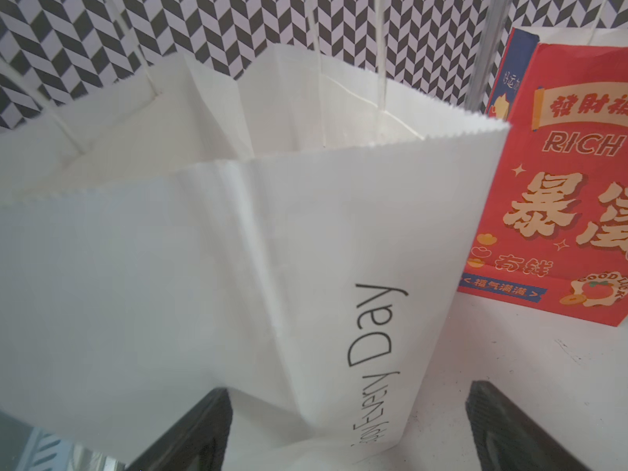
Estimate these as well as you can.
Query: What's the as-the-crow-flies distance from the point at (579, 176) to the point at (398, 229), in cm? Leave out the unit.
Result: 27.1
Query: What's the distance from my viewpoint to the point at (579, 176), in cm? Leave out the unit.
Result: 22.5
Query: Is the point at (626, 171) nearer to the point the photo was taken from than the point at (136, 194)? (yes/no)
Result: no
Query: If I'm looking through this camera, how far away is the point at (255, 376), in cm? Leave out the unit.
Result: 9.6
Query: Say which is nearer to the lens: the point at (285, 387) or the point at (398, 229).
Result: point at (398, 229)
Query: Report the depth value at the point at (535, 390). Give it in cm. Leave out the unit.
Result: 25.9
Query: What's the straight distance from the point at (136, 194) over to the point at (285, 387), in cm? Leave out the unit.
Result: 8.5
